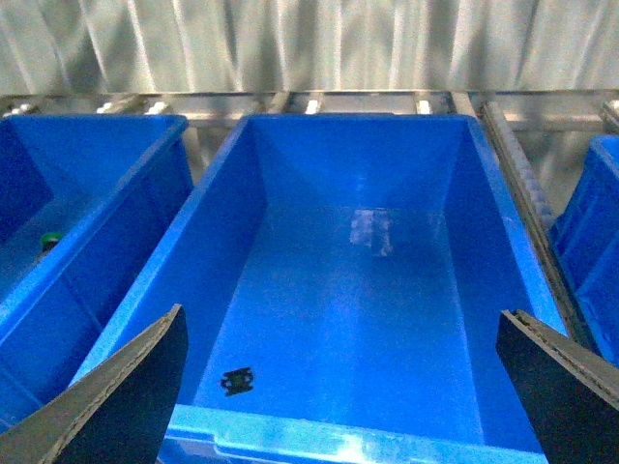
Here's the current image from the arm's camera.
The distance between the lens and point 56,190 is 78.8 cm.
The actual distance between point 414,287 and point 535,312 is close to 26.0 cm.
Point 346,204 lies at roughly 71.4 cm from the camera.
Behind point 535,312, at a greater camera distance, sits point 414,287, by 25.8 cm.
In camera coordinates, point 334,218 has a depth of 69.1 cm.
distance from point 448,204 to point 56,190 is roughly 77.1 cm
